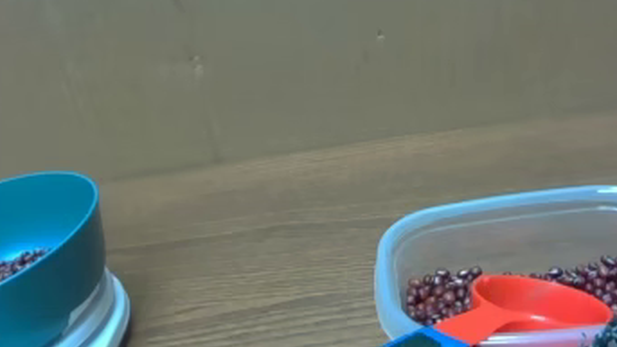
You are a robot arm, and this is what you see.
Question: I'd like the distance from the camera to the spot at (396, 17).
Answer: It's about 572mm away.

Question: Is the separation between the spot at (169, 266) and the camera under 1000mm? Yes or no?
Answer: Yes.

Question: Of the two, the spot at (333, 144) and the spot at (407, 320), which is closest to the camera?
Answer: That's the spot at (407, 320).

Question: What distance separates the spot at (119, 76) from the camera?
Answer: 623mm from the camera.

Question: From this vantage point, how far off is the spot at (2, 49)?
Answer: Its depth is about 620mm.

